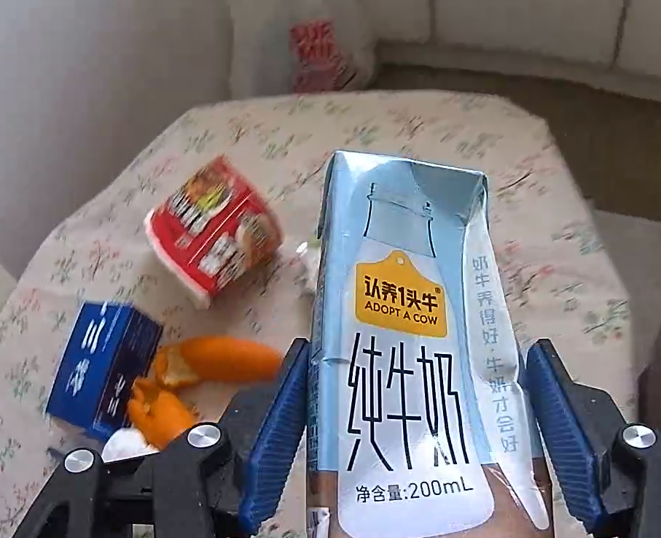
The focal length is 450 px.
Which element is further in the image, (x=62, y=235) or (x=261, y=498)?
(x=62, y=235)

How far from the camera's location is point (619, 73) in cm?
75.3

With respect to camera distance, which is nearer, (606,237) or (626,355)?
(626,355)

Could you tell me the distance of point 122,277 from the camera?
1.307ft

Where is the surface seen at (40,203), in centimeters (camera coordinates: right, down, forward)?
(-45.1, -8.7, 57.9)

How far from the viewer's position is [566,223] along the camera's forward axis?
334mm

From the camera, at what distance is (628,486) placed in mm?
58

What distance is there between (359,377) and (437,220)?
0.159 feet

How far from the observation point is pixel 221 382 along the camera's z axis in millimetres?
309

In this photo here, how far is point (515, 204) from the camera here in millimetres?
355

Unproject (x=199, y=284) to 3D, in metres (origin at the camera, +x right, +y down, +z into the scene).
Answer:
(-0.090, 0.011, 0.298)

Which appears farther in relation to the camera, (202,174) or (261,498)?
(202,174)

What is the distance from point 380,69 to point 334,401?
3.405ft

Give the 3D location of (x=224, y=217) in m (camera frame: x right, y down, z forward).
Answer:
(-0.075, -0.035, 0.311)

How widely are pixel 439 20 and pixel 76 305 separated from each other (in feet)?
2.819

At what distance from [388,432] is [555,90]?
98.9 centimetres

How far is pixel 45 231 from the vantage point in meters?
0.599

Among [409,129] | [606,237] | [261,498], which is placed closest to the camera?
[261,498]

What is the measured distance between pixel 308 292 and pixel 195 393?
116 mm

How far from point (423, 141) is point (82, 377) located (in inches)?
14.52

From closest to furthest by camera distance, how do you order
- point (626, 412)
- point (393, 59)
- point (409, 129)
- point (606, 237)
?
point (626, 412), point (409, 129), point (606, 237), point (393, 59)

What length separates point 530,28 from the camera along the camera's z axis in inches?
29.99

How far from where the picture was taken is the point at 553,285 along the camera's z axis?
0.304m
